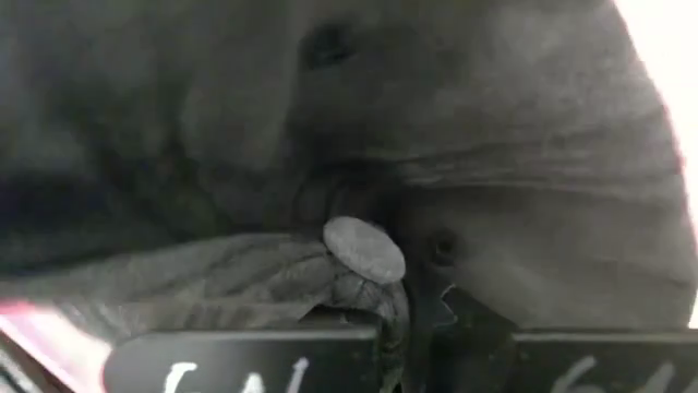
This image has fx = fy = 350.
camera depth of point column 620, row 81 = 0.115 meters
depth to point column 477, row 73 = 0.117 meters
point column 554, row 191 distance from point column 477, row 73 = 0.051 meters
point column 456, row 31 camera depth = 0.113 meters
estimated 3D distance, point column 456, row 31 to point column 410, row 42 = 0.015 meters
straight-line distance point column 620, row 81 to point column 466, row 31 = 0.054 meters
